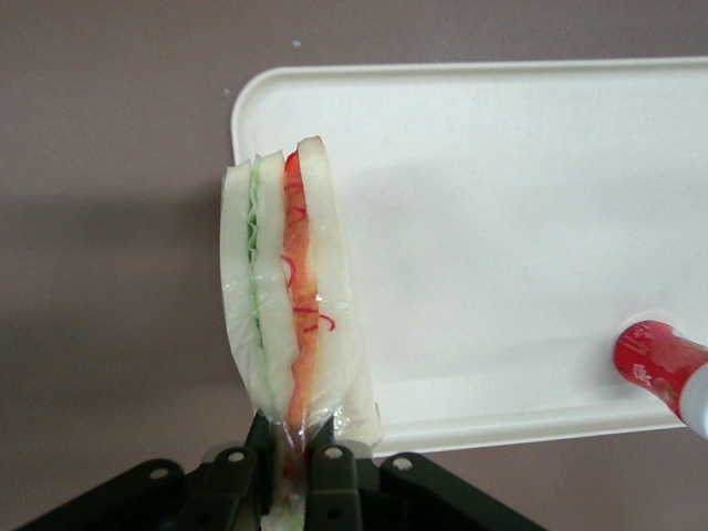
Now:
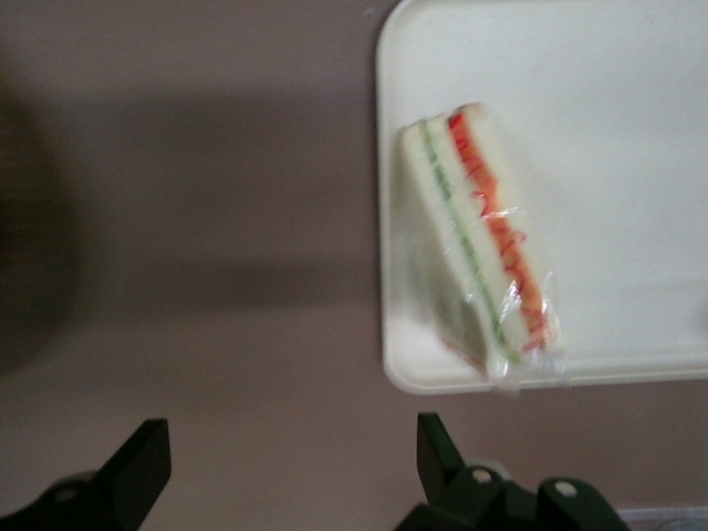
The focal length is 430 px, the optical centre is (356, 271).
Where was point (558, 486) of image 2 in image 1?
on the gripper
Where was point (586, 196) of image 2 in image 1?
[451, 258]
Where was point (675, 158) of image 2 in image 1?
[526, 223]
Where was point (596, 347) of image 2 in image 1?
[488, 410]
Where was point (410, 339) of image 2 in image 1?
hidden
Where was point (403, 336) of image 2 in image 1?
hidden
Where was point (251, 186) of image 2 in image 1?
[126, 250]
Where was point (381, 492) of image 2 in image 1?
out of view
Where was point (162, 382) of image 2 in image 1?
[29, 461]
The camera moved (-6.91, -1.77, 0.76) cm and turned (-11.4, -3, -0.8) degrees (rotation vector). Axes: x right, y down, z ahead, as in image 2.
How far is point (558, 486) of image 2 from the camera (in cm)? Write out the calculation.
Match in image 1: it moves with the camera, so can't triangulate
Depth by eye ≈ 10.1 cm
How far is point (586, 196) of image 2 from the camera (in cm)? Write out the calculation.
Match in image 1: (451, 258)
Lens distortion: small
With the camera's turn undone = (451, 258) rotated by (11.4, 3, 0.8) degrees = (479, 171)
Disparity in x = 479 - 586 = -107 px
Pixels from centre = 479 - 356 = 123 px
Depth = (focal length × move right - pixels from centre × move ahead) / disparity = (430 × (-6.91) - 123 × 0.76) / (-107) = (-2971.3 - 93.48) / (-107) = -3064.78 / (-107) = 28.6 cm
